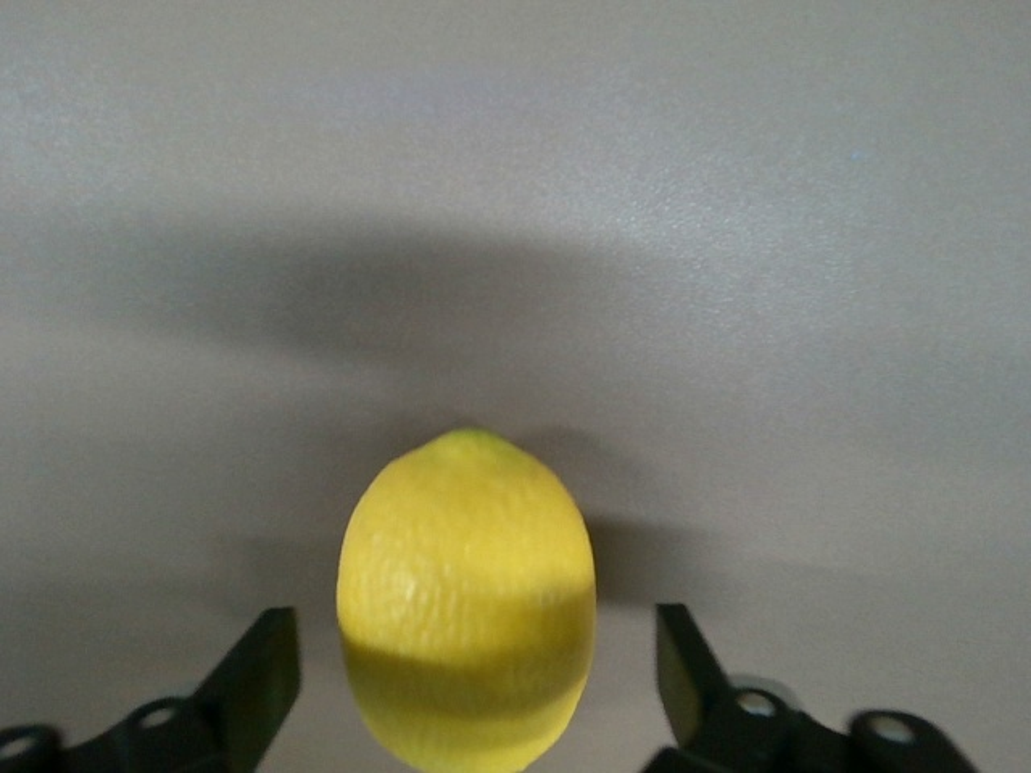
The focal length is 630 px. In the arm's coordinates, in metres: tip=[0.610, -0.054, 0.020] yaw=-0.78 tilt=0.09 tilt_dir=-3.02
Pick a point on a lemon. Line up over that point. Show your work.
Lemon: at (469, 604)
Where the gripper would land: (478, 615)
Error right in the picture ≈ 0.002 m
Error up in the picture ≈ 0.025 m
Picture right, in the arm's axes = (cos(yaw), sin(yaw)) = (cos(-0.78), sin(-0.78)) = (0.711, -0.703)
Picture up, in the arm's axes = (-sin(yaw), cos(yaw)) = (0.703, 0.711)
Move = error right × picture right + error up × picture up = 0.002 × (0.711, -0.703) + 0.025 × (0.703, 0.711) = (0.019, 0.016) m
Target = tip + move = (0.610, -0.054) + (0.019, 0.016) = (0.629, -0.038) m
Length of the move = √(0.019² + 0.016²) = 0.025 m
Lined up before the move (within 0.02 m)? 0.025 ≥ 0.02, so no
